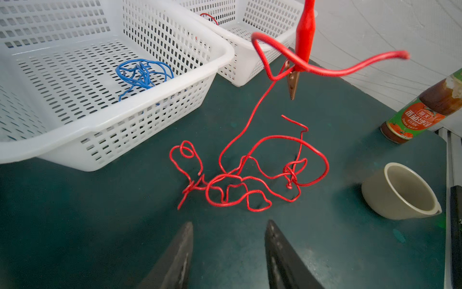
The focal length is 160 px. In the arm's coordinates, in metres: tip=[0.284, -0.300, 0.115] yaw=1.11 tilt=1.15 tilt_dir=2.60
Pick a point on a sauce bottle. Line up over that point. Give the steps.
Sauce bottle: at (419, 111)
Going straight down, the gripper lands at: (209, 253)
Error right in the picture ≈ 0.365 m
Error up in the picture ≈ 0.199 m
Picture right, in the arm's axes = (cos(yaw), sin(yaw)) = (cos(1.11), sin(1.11)) = (0.445, 0.896)
Picture up, in the arm's axes = (-sin(yaw), cos(yaw)) = (-0.896, 0.445)
Move = error right × picture right + error up × picture up = 0.365 × (0.445, 0.896) + 0.199 × (-0.896, 0.445) = (-0.016, 0.416) m
Target = tip + move = (0.284, -0.300) + (-0.016, 0.416) = (0.268, 0.116) m
Distance to move = √((-0.016)² + 0.416²) = 0.416 m
Already lined up (within 0.02 m)? 0.416 ≥ 0.02, so no
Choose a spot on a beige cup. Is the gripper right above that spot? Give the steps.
Beige cup: at (398, 195)
Going straight down, the gripper lands at: (209, 253)
Error right in the picture ≈ 0.227 m
Error up in the picture ≈ 0.053 m
Picture right, in the arm's axes = (cos(yaw), sin(yaw)) = (cos(1.11), sin(1.11)) = (0.445, 0.896)
Picture up, in the arm's axes = (-sin(yaw), cos(yaw)) = (-0.896, 0.445)
Move = error right × picture right + error up × picture up = 0.227 × (0.445, 0.896) + 0.053 × (-0.896, 0.445) = (0.054, 0.227) m
Target = tip + move = (0.284, -0.300) + (0.054, 0.227) = (0.338, -0.073) m
Distance to move = √(0.054² + 0.227²) = 0.233 m
Lined up (within 0.02 m)? 0.233 ≥ 0.02, so no
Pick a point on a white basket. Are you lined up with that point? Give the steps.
White basket: at (68, 41)
Going straight down, the gripper lands at: (209, 253)
Error right in the picture ≈ -0.300 m
Error up in the picture ≈ 0.318 m
Picture right, in the arm's axes = (cos(yaw), sin(yaw)) = (cos(1.11), sin(1.11)) = (0.445, 0.896)
Picture up, in the arm's axes = (-sin(yaw), cos(yaw)) = (-0.896, 0.445)
Move = error right × picture right + error up × picture up = -0.300 × (0.445, 0.896) + 0.318 × (-0.896, 0.445) = (-0.418, -0.127) m
Target = tip + move = (0.284, -0.300) + (-0.418, -0.127) = (-0.134, -0.427) m
Distance to move = √((-0.418)² + (-0.127)²) = 0.437 m
Lined up (within 0.02 m)? 0.437 ≥ 0.02, so no
